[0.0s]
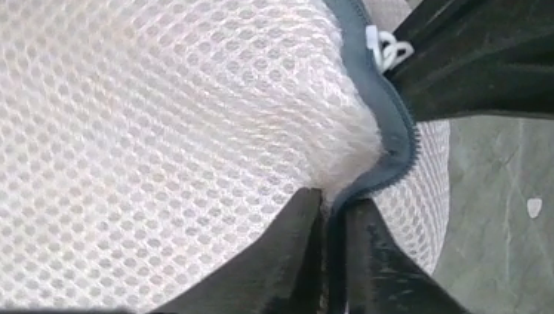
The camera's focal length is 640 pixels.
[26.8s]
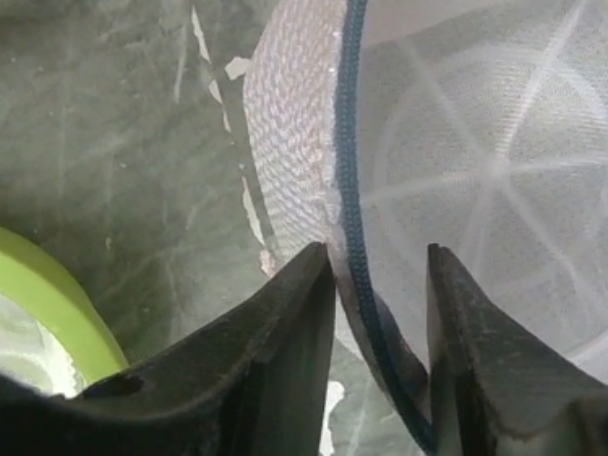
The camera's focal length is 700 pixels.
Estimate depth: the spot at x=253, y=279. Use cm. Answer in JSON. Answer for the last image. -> {"answer_cm": 25.7}
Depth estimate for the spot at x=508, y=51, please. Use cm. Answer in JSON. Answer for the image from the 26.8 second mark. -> {"answer_cm": 22.2}
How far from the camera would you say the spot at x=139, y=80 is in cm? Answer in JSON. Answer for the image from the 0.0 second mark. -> {"answer_cm": 15.9}
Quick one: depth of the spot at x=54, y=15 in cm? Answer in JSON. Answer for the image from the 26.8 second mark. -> {"answer_cm": 22.9}
